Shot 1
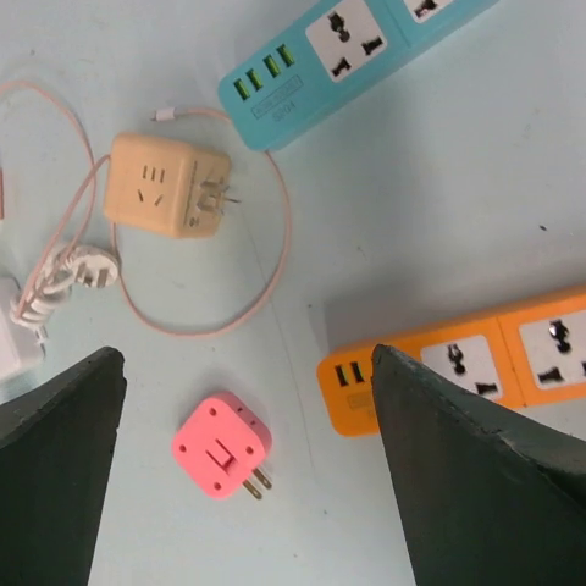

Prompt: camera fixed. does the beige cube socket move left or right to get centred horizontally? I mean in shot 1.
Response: right

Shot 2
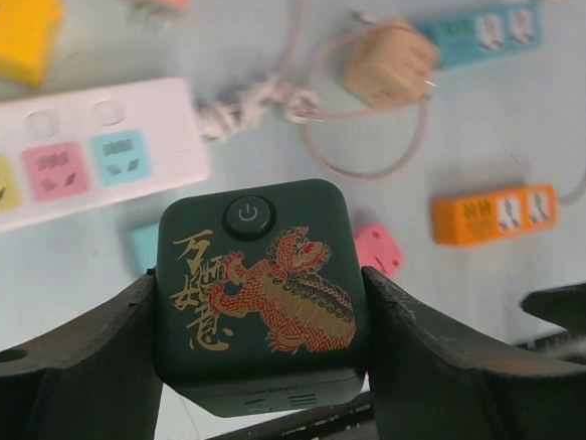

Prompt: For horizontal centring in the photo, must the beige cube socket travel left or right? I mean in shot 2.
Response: left

